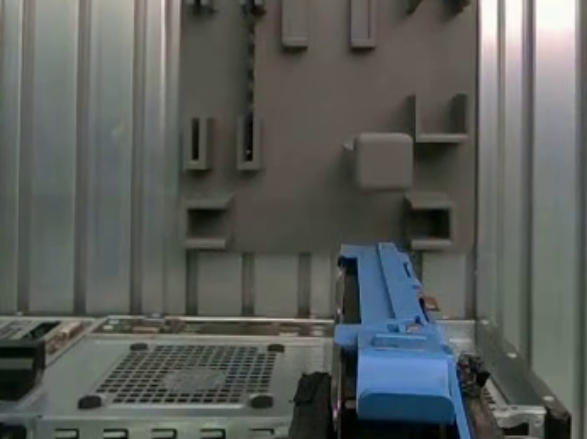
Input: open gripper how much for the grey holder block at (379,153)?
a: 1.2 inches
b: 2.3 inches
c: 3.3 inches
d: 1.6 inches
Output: a
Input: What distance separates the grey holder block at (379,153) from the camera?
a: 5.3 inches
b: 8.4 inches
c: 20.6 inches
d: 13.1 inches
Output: d
